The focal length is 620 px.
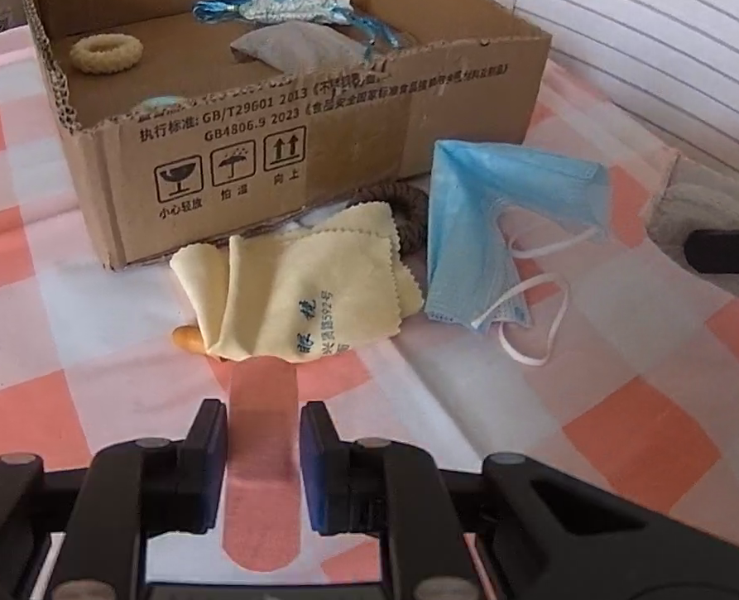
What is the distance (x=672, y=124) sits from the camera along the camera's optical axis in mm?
497

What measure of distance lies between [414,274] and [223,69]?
0.186 m

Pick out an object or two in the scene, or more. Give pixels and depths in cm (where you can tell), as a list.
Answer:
- yellow cloth (305, 300): 24.9 cm
- cream ring (106, 52)
- blue face mask (496, 227): 28.0 cm
- flat pink strip (263, 448): 12.0 cm
- blue-white sachet (285, 5): 39.8 cm
- grey pouch (292, 50): 34.8 cm

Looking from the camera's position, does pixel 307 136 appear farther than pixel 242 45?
No

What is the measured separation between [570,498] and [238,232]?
0.737 ft

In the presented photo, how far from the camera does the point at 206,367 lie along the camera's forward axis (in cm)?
23.8

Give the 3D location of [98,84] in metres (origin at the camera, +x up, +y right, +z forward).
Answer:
(0.132, -0.163, 0.335)

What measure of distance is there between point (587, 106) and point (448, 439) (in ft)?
0.975

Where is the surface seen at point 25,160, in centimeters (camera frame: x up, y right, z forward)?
(7.9, -19.4, 30.5)

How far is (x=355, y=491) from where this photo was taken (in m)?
0.103

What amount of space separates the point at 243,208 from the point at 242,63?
0.143m

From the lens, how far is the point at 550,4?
1.625ft

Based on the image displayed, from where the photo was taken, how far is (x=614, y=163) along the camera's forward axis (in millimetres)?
371

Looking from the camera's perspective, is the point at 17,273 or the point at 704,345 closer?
the point at 17,273

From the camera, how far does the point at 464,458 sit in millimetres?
225

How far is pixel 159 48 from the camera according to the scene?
1.234 ft

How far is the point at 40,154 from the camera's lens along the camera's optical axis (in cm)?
31.0
